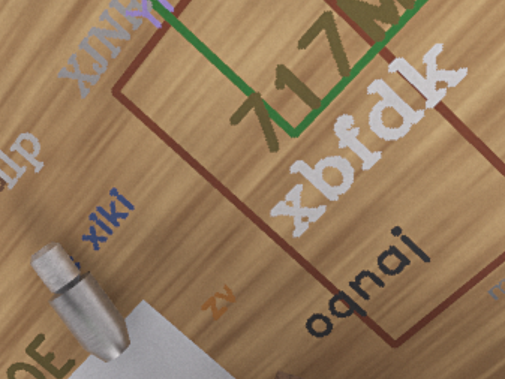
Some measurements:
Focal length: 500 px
Prompt: Find the depth of the surface at (288, 339). Report lengths in inches. A rough figure will do. Just the number.
Response: 6

Prompt: The plug located at (82, 303): less than 7 in from camera? (Y/N)
Response: Y

Prompt: Estimate how far from the lens the surface at (332, 56) is. Report lengths in inches. A rough figure will do. Just the number.
Response: 6

Prompt: Give me the depth of the surface at (55, 124). Report lengths in inches. A rough figure will do. Just the number.
Response: 6

Prompt: Estimate, in the real 3D scene, the distance from the surface at (349, 138) to the surface at (31, 214). Report lengths in inches. A rough figure will do. Just the number.
Response: 4

